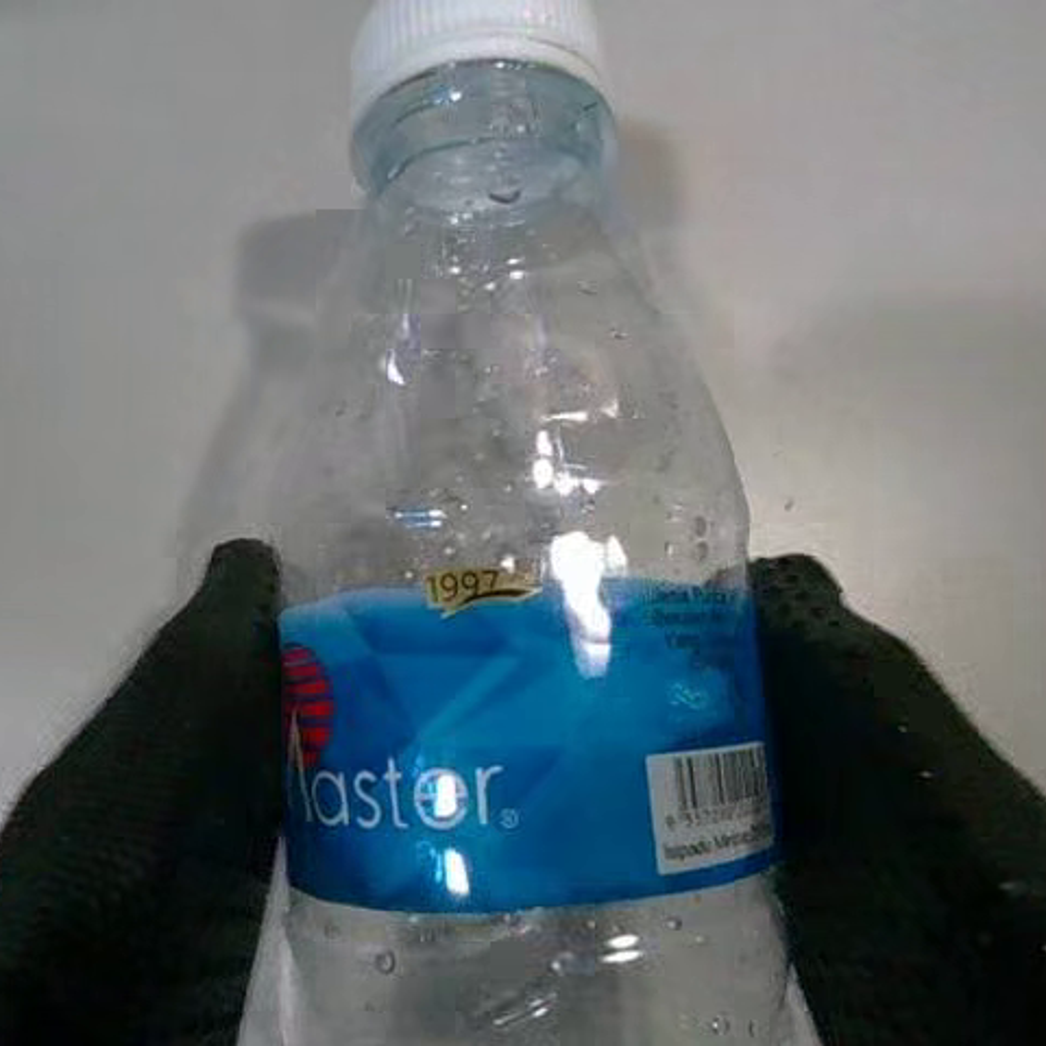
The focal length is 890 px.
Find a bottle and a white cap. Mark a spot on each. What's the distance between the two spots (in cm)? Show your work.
Bottle: at (530, 805), depth ≈ 6.9 cm
White cap: at (408, 38), depth ≈ 8.4 cm
Difference in the image plane ≈ 6.9 cm
Depth difference = 8.4 - 6.9 = 1.5 cm
Straight-line distance = sqrt(difference in the image plane^2 + depth difference^2) = sqrt(6.9^2 + 1.5^2) = 7.1 cm
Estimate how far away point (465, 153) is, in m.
0.09
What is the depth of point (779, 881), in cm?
7.8
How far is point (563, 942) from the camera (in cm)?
7.0
